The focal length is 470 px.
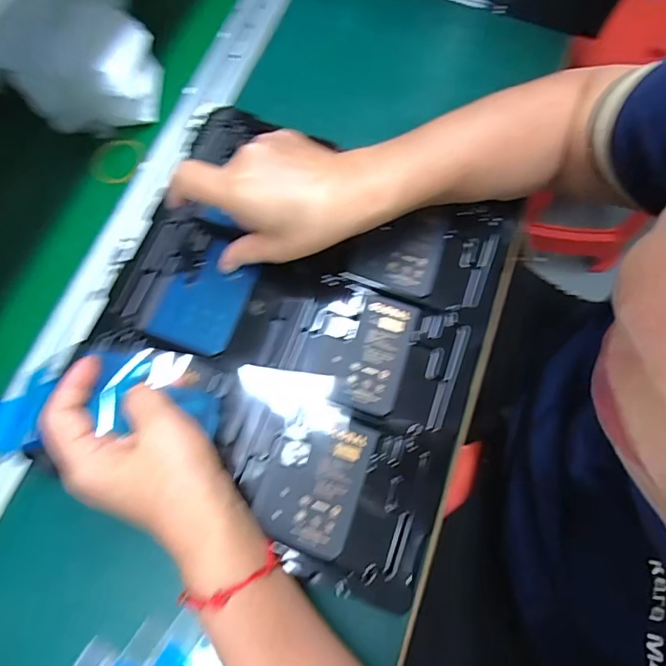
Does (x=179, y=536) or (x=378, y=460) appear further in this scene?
(x=378, y=460)

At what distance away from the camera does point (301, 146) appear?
0.310m

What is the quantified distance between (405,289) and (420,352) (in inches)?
2.01

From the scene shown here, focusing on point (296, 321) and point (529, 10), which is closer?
point (296, 321)

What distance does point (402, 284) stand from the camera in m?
0.370

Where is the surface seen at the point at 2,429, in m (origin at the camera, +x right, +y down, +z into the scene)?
(-0.247, 0.072, 0.347)

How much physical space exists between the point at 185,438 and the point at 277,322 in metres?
0.123

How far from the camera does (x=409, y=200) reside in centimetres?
31.4

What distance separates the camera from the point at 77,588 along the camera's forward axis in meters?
0.402

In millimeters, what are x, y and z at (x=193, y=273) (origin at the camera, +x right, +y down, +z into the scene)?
(-110, -47, 365)

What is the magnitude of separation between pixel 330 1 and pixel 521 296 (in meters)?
0.401

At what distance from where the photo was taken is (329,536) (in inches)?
12.33

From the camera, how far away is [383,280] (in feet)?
1.209

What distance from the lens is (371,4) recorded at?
0.496 m

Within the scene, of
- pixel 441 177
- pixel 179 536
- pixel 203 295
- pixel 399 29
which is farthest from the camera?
pixel 399 29

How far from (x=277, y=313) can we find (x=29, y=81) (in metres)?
0.285

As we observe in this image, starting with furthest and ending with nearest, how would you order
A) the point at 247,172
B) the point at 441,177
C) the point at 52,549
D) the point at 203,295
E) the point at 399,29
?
the point at 399,29 → the point at 52,549 → the point at 203,295 → the point at 441,177 → the point at 247,172

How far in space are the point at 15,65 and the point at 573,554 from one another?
534mm

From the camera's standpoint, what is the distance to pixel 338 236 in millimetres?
314

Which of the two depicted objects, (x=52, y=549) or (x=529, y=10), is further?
(x=529, y=10)

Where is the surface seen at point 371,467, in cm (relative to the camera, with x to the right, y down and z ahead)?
(2.8, 9.6, 33.1)

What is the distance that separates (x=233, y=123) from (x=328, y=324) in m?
0.195

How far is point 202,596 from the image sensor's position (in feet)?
0.840
